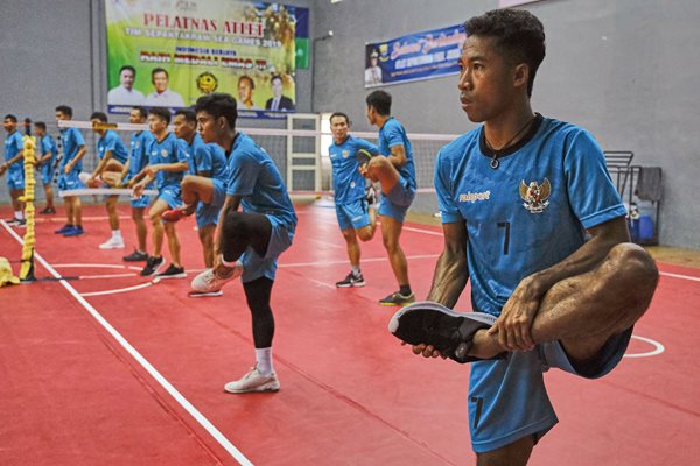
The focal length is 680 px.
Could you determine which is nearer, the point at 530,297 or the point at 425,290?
the point at 530,297

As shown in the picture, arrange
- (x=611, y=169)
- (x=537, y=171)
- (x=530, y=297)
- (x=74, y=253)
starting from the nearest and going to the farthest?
(x=530, y=297), (x=537, y=171), (x=74, y=253), (x=611, y=169)

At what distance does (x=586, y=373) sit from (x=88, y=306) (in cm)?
569

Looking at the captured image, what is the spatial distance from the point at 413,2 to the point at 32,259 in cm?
1209

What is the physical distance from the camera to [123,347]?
5262 mm

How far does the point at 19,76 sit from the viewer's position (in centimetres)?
1753

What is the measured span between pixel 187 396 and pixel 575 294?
318cm

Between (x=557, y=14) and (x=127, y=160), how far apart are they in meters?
8.32

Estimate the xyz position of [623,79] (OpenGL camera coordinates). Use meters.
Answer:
(4.68, 2.63, -11.62)

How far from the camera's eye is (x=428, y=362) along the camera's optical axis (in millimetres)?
4973

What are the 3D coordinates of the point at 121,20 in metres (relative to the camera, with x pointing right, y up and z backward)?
(-6.16, 5.75, -18.31)

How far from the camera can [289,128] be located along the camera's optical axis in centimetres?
2055

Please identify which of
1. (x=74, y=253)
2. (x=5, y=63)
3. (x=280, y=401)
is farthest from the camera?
(x=5, y=63)

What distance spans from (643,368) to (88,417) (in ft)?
12.2

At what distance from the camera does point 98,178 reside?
10398 mm

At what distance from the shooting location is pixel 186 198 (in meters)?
6.61

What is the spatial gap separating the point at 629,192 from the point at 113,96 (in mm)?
13479

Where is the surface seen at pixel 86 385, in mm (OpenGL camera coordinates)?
(-1709, -989, -4406)

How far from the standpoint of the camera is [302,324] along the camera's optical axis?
6.07 metres

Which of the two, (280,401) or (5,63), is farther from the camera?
(5,63)

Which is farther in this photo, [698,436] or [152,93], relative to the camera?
[152,93]

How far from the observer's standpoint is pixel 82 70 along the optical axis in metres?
18.2

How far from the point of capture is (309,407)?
4.07m
